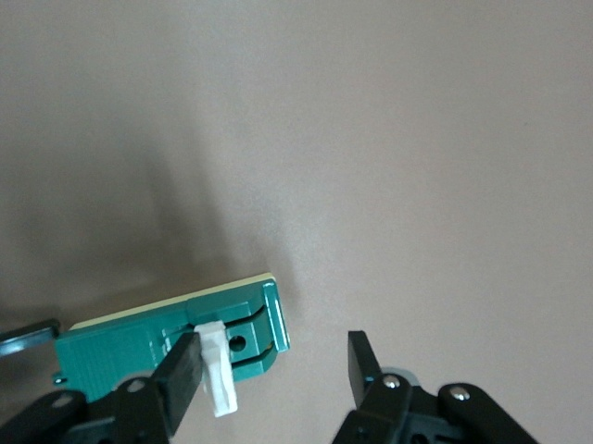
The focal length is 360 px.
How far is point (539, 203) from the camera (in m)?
0.28
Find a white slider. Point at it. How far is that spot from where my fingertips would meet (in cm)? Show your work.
Where the fingertips would meet: at (275, 353), depth ~ 16.4 cm
White slider: at (219, 384), depth ~ 16.0 cm
Ahead = object depth - fingertip depth = 16.0 - 16.4 = -0.4 cm
Right of the fingertips ~ -2.5 cm
Down from the fingertips ~ 1.3 cm
Distance = sqrt(ahead**2 + right**2 + down**2) = sqrt((-0.4)**2 + (-2.5)**2 + 1.3**2) = 2.8 cm
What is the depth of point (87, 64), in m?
0.21
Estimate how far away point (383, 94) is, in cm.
24.9
